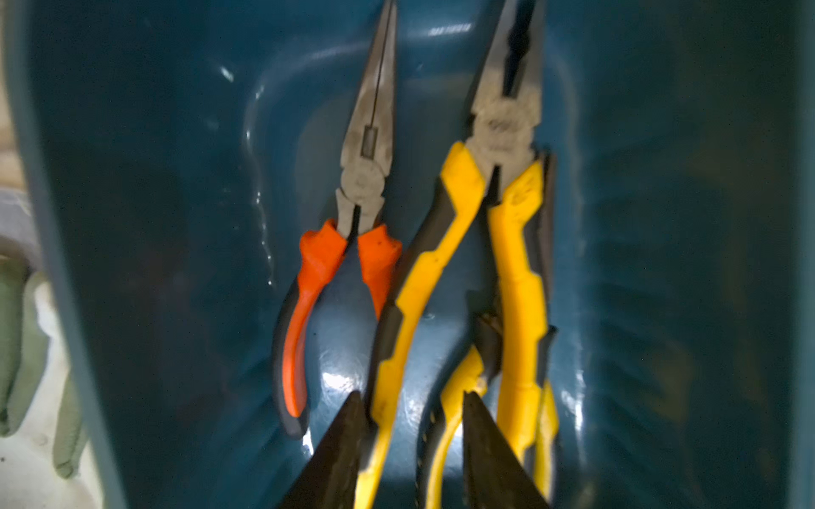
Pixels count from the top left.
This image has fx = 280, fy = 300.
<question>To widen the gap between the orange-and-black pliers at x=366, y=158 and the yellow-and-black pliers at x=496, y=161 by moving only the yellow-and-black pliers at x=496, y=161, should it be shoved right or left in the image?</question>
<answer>Right</answer>
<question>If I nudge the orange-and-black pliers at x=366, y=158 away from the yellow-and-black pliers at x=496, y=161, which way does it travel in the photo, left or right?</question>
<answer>Left</answer>
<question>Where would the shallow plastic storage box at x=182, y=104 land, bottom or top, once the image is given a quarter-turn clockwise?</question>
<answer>Top</answer>
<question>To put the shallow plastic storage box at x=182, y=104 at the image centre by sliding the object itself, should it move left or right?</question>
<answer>Right</answer>
